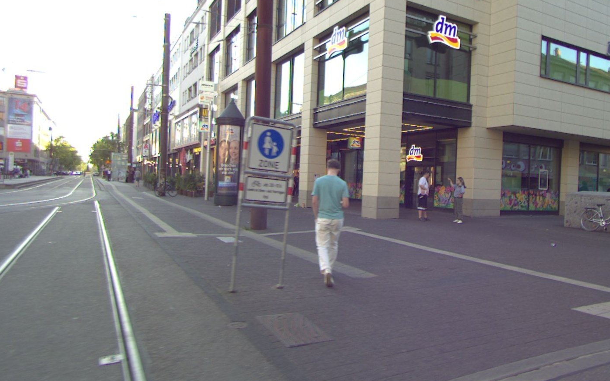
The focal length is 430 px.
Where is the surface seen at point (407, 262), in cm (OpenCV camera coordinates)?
(200, 133, 829)

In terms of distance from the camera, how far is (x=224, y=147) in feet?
73.1

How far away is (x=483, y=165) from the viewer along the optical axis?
18.3 meters

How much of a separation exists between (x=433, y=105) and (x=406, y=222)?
207 inches

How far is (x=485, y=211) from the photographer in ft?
60.7

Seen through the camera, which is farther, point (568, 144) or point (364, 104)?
point (568, 144)

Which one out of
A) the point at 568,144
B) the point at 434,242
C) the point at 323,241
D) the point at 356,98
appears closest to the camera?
the point at 323,241

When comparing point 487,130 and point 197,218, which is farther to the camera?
point 487,130

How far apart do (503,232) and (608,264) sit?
17.0 ft

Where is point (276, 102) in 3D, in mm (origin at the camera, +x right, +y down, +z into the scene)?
(-1736, -5168, 26188)

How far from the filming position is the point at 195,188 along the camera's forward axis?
31326 mm

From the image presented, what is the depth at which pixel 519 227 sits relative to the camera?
1503 cm

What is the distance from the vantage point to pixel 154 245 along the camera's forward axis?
29.5ft

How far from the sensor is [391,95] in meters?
15.9

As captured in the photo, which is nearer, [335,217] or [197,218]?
[335,217]

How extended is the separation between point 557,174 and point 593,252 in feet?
41.9

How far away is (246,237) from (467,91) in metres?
12.3

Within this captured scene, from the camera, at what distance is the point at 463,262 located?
8.37 meters

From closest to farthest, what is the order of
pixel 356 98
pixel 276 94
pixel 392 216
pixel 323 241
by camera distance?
pixel 323 241
pixel 392 216
pixel 356 98
pixel 276 94

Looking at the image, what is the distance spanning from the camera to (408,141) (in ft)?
70.8

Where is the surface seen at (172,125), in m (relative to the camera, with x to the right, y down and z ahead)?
(-16.19, -7.73, 53.10)

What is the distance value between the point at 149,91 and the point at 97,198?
61406mm

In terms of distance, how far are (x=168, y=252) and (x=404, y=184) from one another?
52.2ft
